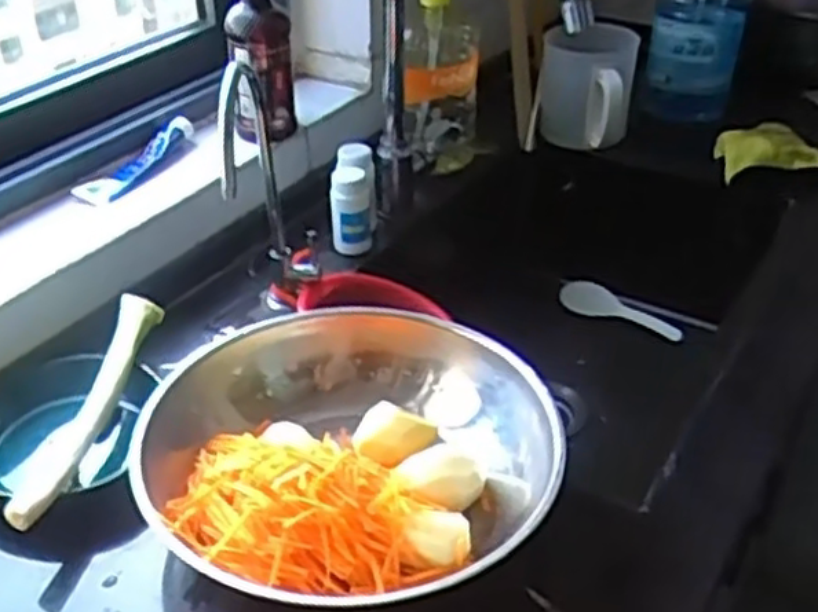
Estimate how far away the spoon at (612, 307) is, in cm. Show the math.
Edges: (559, 295), (682, 331)
True size across the view ≈ 17.3 cm
Size in pixels = √((682 - 559)² + (331 - 295)²) = 128 px
Focal length ≈ 920 px
Distance = focal length × true size / size in pixels = 920 × 17.3 / 128 = 124.3 cm
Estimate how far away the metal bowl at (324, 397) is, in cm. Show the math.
Edges: (129, 457), (565, 457)
True size across the view ≈ 33.2 cm
Size in pixels = 565 - 129 = 436 px
Distance = focal length × true size / size in pixels = 920 × 33.2 / 436 = 70.1 cm
